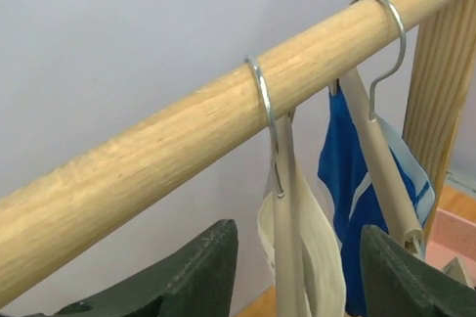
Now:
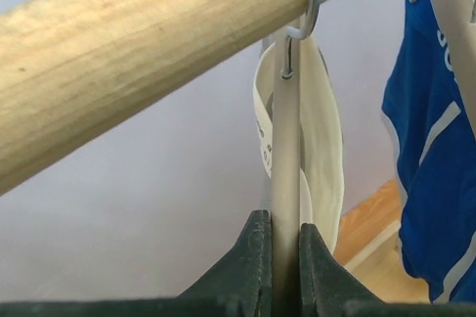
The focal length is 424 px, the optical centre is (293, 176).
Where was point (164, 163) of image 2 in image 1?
[125, 230]
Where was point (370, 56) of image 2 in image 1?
[305, 130]
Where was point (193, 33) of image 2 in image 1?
[202, 150]
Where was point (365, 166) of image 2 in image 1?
hidden
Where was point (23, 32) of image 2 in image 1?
[119, 156]
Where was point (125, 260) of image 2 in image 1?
out of view
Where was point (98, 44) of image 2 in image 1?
[156, 160]
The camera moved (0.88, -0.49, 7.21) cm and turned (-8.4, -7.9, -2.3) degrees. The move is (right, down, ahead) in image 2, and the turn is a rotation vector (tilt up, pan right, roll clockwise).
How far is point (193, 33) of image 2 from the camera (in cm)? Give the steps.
In image 1: (202, 150)
Lens distortion: small
With the camera's turn undone = (202, 150) rotated by (8.4, 7.9, 2.3) degrees = (263, 85)
Shift in x = 263 - 193 = 70 px
Pixels from centre = 263 - 293 = -30 px
Depth = (focal length · move right - pixels from centre · move ahead) / shift = (424 · 0.88 - (-30) · 7.21) / 70 = (373.12 - (-216.3)) / 70 = 589.42 / 70 = 8.4 cm
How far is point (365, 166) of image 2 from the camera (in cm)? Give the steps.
In image 1: hidden, so can't triangulate
Estimated depth ≈ 68.8 cm
